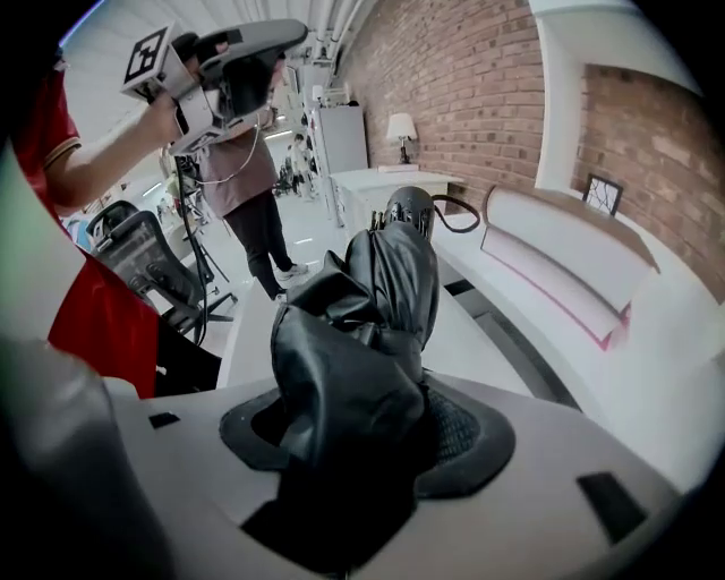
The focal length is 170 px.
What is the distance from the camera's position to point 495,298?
0.424ft

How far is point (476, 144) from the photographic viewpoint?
601 mm

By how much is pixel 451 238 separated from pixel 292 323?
0.685 ft

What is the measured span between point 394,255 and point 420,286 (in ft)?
0.089

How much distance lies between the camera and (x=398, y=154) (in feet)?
4.346

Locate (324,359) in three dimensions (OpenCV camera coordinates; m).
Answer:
(-0.019, 0.034, 0.078)

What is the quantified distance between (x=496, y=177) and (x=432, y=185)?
12.38 inches

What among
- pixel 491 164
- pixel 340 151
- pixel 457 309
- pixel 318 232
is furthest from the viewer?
pixel 318 232

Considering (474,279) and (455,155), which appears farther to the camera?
(455,155)

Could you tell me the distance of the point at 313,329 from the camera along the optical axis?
0.087 m

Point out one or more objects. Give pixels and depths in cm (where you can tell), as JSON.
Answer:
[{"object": "black folded umbrella", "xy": [380, 305], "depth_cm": 10.7}, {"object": "black office chair", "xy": [147, 261]}]

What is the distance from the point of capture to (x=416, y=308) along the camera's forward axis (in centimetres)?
10.8

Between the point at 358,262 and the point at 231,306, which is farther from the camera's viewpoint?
the point at 231,306

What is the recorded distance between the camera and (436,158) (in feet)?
2.945

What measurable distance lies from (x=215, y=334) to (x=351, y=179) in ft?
5.169

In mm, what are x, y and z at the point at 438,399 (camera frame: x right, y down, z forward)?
(42, 62, 83)

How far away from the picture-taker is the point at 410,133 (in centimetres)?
90.0

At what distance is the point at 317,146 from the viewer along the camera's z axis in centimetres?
160.7
